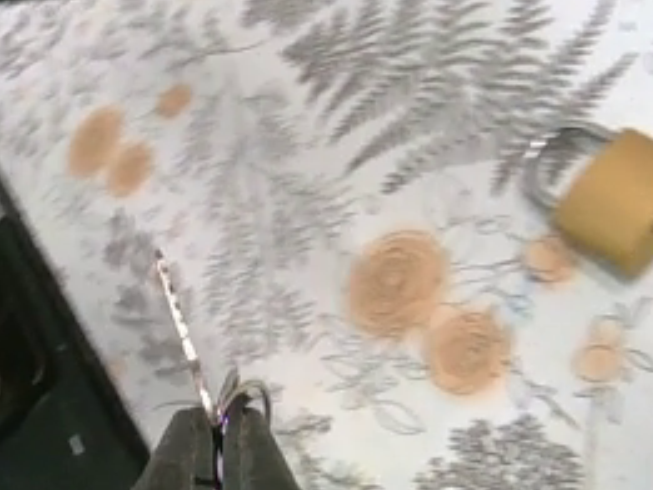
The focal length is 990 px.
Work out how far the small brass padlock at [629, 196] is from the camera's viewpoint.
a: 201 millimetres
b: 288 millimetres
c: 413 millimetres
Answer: b: 288 millimetres
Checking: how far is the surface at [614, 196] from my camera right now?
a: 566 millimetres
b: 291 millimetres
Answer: b: 291 millimetres
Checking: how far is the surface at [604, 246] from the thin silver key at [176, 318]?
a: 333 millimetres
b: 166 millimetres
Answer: b: 166 millimetres
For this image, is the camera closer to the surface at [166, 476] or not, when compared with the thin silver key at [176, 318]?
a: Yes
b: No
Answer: a: Yes
